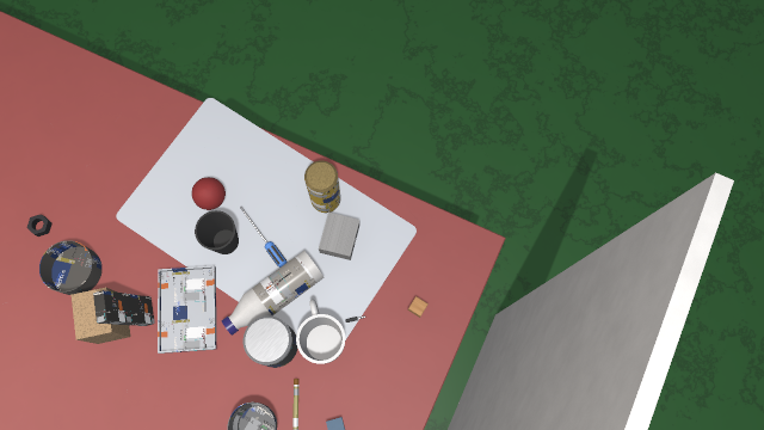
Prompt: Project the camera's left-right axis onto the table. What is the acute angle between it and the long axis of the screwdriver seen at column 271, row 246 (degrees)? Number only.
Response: 53

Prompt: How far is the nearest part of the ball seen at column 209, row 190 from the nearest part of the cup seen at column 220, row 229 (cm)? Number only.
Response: 3

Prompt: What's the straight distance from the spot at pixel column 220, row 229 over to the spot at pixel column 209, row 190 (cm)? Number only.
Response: 7

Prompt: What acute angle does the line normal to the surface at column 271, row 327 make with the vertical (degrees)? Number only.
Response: 0

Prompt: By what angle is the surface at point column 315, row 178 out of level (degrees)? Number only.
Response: 1

